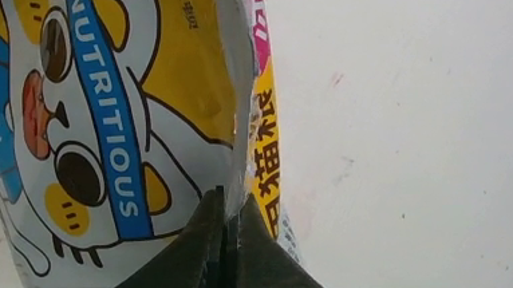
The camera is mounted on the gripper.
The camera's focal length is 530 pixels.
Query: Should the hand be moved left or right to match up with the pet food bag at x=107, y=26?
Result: left
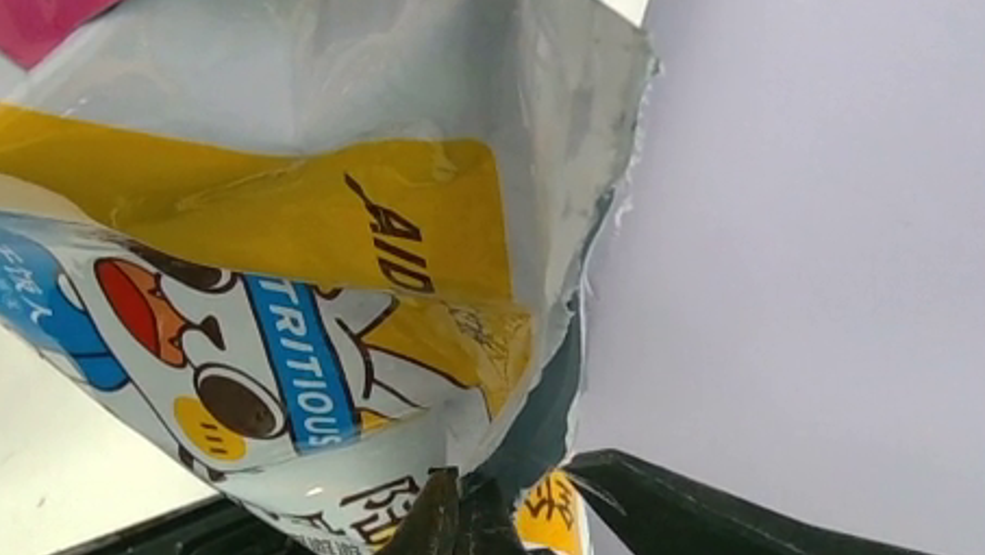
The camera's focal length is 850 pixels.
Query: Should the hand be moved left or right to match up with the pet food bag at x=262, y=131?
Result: left
